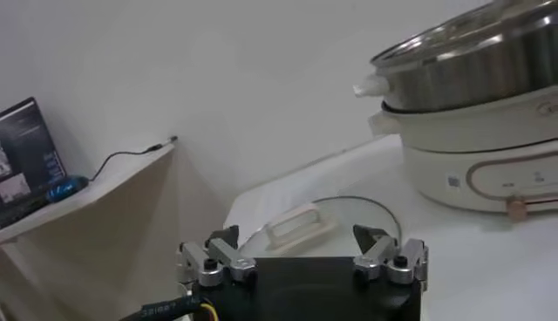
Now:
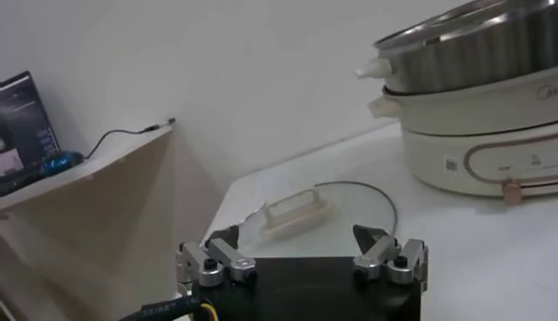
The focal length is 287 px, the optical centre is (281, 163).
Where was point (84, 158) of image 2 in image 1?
[89, 181]
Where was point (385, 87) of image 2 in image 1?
[384, 103]
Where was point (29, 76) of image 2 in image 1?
[34, 102]
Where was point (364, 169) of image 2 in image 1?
[367, 183]
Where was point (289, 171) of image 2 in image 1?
[292, 185]
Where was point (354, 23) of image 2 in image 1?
[351, 35]
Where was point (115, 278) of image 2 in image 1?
[123, 297]
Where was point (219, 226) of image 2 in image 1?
hidden
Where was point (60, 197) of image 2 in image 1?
[67, 218]
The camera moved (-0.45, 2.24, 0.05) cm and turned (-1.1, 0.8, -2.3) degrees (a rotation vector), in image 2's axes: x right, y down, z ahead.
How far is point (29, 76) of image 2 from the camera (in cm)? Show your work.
In image 1: (34, 102)
Lens distortion: small
Without the rotation = (34, 102) rotated by (1.1, -0.8, 2.3) degrees = (29, 85)
Parallax in y = 85 − 76 = 9 px, too small to triangulate
Depth by eye ≈ 71.8 cm
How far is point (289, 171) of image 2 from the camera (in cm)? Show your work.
In image 1: (292, 185)
Lens distortion: small
Without the rotation = (292, 185) rotated by (1.1, -0.8, 2.3) degrees = (287, 180)
Parallax in y = 180 − 171 = 9 px, too small to triangulate
Depth by eye ≈ 71.2 cm
